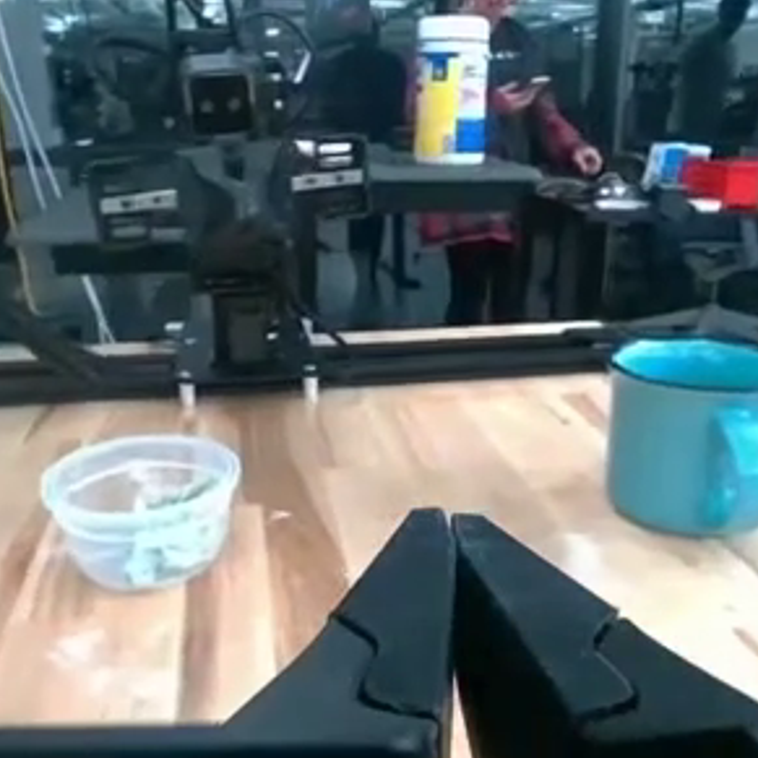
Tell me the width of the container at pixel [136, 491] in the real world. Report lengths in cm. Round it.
9 cm

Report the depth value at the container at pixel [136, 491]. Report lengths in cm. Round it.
51 cm

